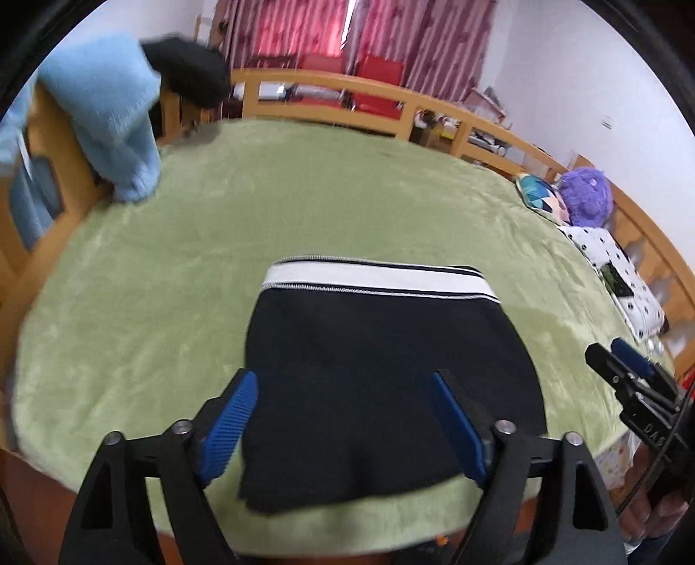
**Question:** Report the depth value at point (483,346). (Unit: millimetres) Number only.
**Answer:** 279

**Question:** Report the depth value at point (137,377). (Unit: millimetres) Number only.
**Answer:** 232

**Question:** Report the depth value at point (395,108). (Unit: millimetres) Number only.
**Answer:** 1672

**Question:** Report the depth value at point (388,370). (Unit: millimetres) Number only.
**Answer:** 248

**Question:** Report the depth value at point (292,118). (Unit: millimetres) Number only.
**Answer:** 929

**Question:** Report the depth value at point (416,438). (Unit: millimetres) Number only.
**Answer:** 202

